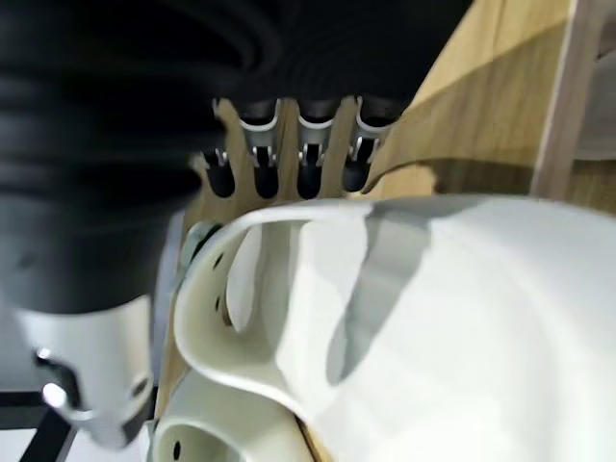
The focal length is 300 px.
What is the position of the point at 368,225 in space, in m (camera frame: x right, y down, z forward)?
(0.025, -0.007, 0.101)

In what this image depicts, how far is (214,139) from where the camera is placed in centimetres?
6.0

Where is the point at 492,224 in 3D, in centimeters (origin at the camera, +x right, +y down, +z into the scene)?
(5.3, -0.6, 8.2)

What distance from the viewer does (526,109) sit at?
0.108 meters

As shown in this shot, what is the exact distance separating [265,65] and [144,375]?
80 mm

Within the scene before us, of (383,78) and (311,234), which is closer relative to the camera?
(383,78)

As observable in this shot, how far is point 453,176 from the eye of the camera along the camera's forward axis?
12.8 cm

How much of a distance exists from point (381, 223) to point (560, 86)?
0.077 meters

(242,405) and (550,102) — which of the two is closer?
(550,102)

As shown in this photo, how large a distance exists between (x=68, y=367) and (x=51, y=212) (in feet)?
0.120

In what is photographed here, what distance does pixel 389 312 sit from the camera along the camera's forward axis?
0.104 m

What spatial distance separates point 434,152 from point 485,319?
0.262 ft

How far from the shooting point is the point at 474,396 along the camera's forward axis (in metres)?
0.088

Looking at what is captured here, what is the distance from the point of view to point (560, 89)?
101mm

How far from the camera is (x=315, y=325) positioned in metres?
0.128

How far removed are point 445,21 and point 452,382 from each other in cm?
9.4

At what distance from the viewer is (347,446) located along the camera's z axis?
120 millimetres

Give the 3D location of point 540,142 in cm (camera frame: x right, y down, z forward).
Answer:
(8.6, -3.6, 10.6)

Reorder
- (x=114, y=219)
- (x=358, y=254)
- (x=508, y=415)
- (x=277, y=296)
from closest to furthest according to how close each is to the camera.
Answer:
(x=114, y=219), (x=508, y=415), (x=358, y=254), (x=277, y=296)

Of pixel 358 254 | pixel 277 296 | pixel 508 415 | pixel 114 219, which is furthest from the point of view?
pixel 277 296

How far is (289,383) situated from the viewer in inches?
5.16
